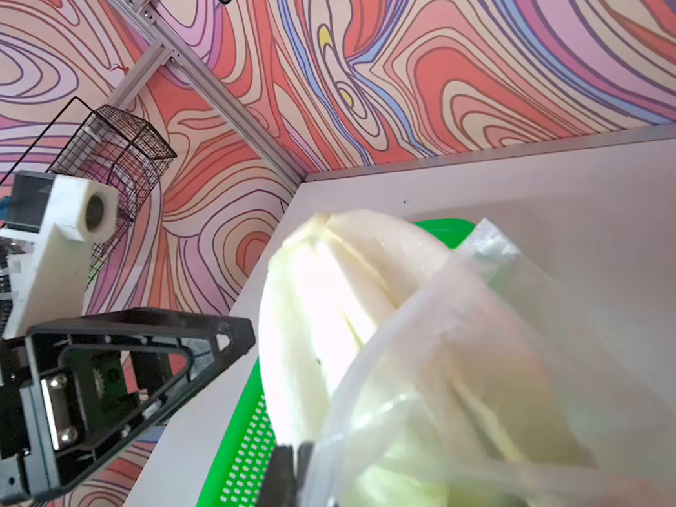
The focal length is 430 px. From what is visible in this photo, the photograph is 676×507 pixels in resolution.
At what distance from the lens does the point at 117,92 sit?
2.337 feet

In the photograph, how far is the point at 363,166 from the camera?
33.07 inches

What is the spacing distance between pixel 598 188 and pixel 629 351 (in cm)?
17.7

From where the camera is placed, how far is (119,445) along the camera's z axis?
18.3 centimetres

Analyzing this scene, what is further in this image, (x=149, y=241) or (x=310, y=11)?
(x=149, y=241)

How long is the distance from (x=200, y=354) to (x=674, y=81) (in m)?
0.524

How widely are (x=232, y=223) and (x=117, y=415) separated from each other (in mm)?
716

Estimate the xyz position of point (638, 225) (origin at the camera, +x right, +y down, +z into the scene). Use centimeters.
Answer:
(28.3, -2.7, 44.4)

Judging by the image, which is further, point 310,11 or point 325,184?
point 325,184

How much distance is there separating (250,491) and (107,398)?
1.103 feet

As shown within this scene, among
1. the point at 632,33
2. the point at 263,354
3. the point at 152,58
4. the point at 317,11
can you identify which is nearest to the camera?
the point at 263,354

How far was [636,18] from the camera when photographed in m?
0.431

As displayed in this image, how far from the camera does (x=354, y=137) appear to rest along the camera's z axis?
0.788 m

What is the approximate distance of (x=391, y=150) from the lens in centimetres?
76.4

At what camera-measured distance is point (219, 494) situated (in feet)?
1.541

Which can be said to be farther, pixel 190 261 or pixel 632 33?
pixel 190 261

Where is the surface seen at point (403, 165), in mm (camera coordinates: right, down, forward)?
(108, -144, 757)

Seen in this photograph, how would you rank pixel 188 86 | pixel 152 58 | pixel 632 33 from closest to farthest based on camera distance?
1. pixel 632 33
2. pixel 152 58
3. pixel 188 86

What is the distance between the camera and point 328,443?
0.095m

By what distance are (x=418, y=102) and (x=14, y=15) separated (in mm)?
650

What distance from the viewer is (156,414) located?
186mm

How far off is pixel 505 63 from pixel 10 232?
1.745ft

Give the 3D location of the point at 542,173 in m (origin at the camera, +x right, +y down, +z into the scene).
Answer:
(0.245, -0.093, 0.550)
